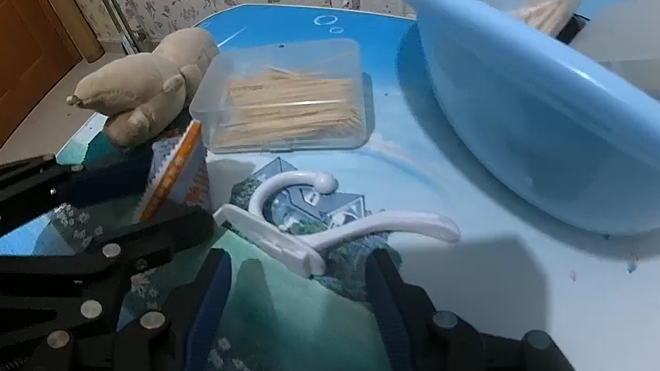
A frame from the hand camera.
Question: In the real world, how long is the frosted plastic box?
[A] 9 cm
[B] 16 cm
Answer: A

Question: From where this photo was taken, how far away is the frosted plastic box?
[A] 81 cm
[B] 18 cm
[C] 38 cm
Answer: B

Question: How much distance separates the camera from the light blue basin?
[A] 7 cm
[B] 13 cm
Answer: A

